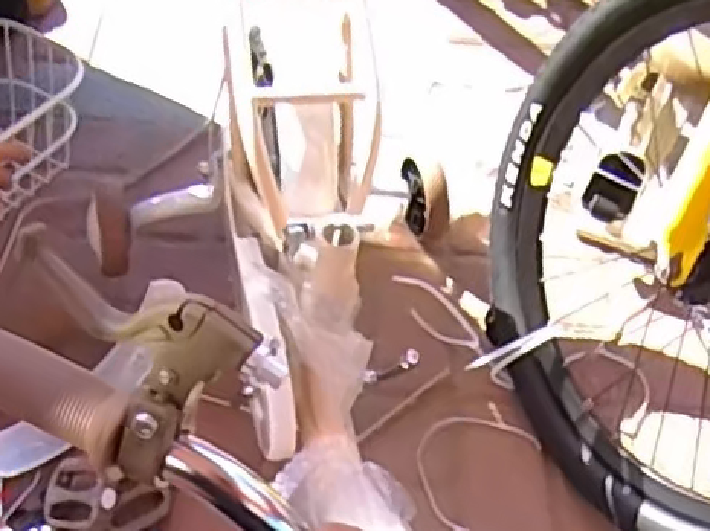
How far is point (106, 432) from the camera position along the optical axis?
1.110 feet

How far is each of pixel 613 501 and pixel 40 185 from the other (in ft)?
2.376

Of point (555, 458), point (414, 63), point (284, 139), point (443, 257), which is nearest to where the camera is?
point (284, 139)

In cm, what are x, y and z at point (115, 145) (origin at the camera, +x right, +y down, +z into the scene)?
(-35.3, -17.7, 130.8)

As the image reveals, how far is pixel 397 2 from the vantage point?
1.326m

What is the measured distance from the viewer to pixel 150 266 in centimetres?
103.1

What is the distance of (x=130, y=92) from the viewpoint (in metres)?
1.285

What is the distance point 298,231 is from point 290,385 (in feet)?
0.515

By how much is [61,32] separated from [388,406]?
2.293ft

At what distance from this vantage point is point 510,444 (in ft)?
3.111

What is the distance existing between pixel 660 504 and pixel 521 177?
13.77 inches

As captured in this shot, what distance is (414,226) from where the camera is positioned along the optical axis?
3.489 feet

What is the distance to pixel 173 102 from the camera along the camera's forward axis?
4.327 feet

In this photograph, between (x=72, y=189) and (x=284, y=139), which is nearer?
(x=284, y=139)

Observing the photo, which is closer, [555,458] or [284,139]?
[284,139]

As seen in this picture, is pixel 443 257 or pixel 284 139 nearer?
pixel 284 139

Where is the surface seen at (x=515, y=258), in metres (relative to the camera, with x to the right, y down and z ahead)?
(0.172, -0.007, 0.952)

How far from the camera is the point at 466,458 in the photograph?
36.86 inches

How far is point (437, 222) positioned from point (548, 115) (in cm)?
18.7

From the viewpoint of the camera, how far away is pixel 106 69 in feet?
4.090

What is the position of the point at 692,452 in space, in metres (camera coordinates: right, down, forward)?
(0.307, 0.170, 0.806)

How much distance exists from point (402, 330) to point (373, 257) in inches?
4.21

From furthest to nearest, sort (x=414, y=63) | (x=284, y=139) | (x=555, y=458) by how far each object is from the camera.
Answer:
(x=414, y=63) > (x=555, y=458) > (x=284, y=139)
